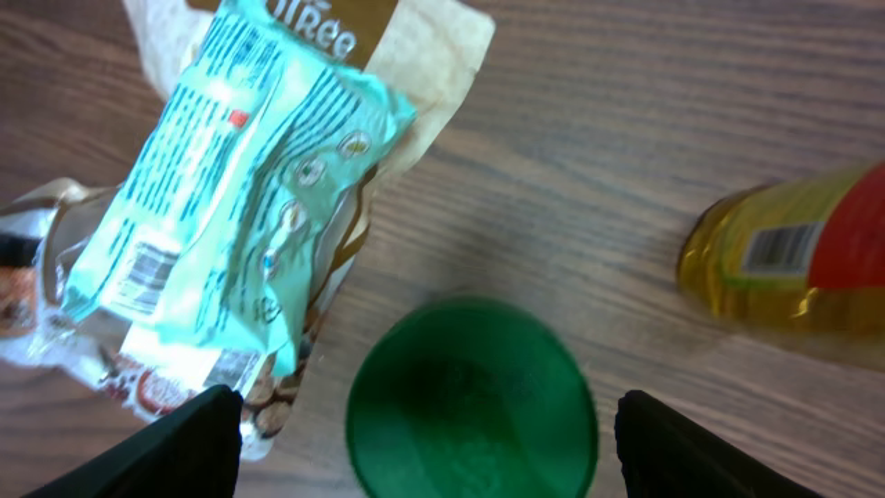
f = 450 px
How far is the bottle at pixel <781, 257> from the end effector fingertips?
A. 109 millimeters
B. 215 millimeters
A
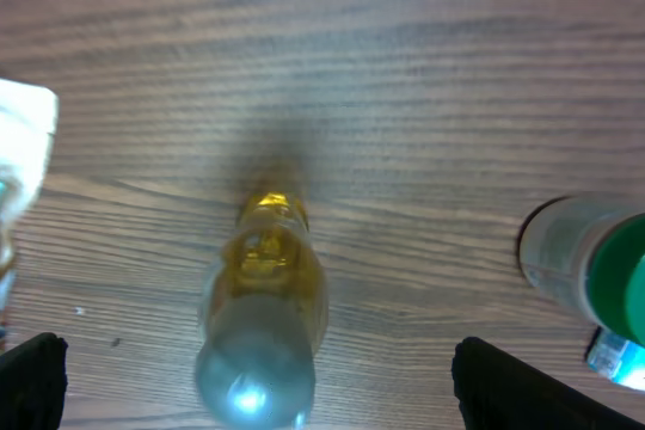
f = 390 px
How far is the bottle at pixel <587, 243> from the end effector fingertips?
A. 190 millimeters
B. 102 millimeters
A
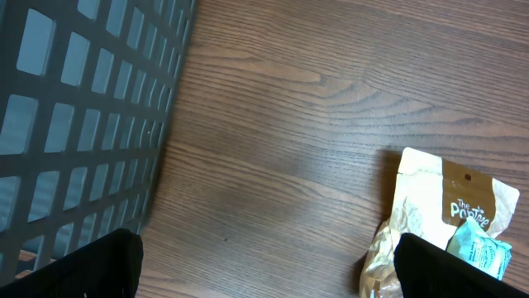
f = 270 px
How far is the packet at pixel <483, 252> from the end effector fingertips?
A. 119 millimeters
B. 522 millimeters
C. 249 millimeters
C
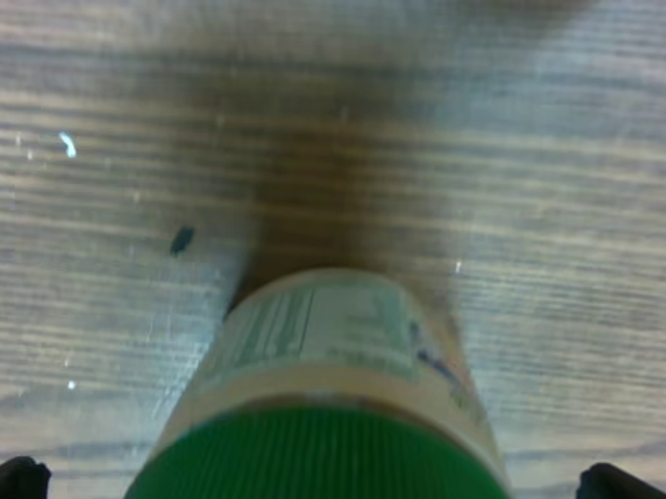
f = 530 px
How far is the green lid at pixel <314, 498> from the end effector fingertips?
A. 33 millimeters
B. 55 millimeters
A
